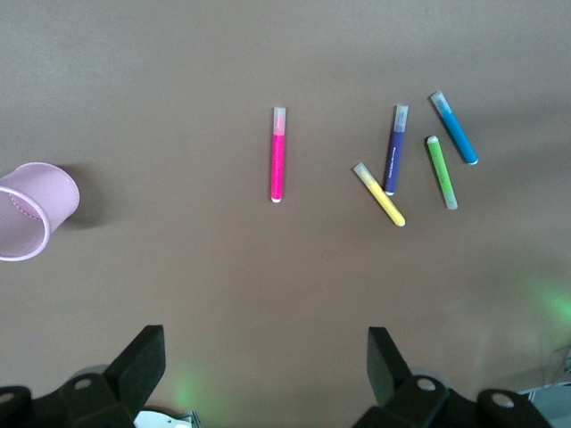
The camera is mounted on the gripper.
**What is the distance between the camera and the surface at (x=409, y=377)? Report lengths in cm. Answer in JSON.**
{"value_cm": 11.3}

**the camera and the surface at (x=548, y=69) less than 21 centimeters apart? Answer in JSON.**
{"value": false}

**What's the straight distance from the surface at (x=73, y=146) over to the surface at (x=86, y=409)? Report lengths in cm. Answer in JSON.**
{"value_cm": 43.3}

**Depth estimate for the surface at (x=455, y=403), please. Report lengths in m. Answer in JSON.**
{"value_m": 0.103}

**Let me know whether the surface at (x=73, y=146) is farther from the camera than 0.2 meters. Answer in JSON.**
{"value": true}

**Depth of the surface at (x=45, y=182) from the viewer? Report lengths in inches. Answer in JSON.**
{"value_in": 16.0}

